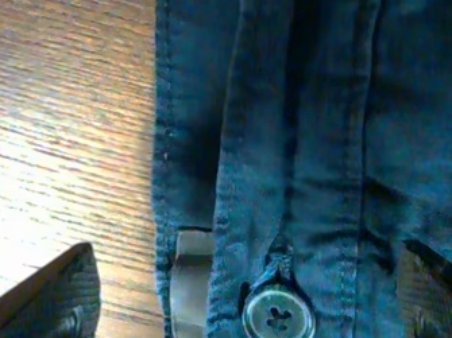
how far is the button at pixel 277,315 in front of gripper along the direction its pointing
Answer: ~0.007m.
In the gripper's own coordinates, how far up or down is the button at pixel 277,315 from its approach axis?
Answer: 0.025m down.
